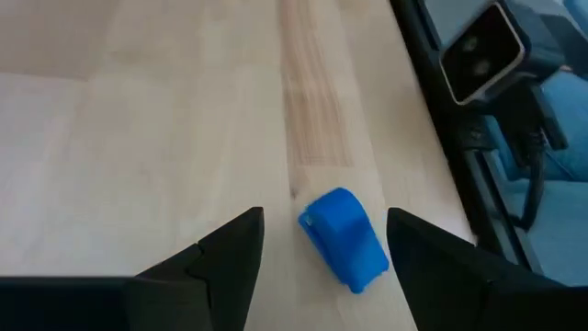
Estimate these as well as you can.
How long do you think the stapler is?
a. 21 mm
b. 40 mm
b. 40 mm
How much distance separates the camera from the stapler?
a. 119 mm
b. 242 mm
a. 119 mm
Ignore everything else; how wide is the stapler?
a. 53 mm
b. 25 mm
b. 25 mm
